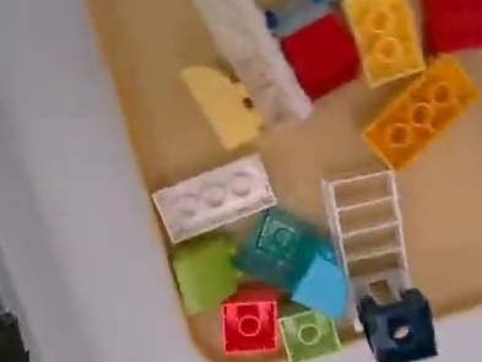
> Say how far the yellow brick near [383, 34] is from the orange brick near [423, 111].
5cm
> Please tell me how long the orange brick near [423, 111] is.
7cm
